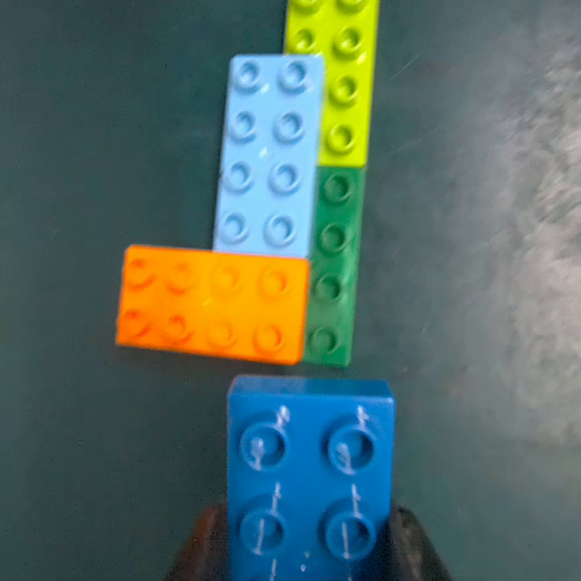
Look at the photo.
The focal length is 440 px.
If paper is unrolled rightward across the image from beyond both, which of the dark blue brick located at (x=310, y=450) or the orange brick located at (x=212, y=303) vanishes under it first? The orange brick.
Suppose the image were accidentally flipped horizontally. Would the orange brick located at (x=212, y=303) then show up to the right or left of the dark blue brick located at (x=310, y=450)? Right.
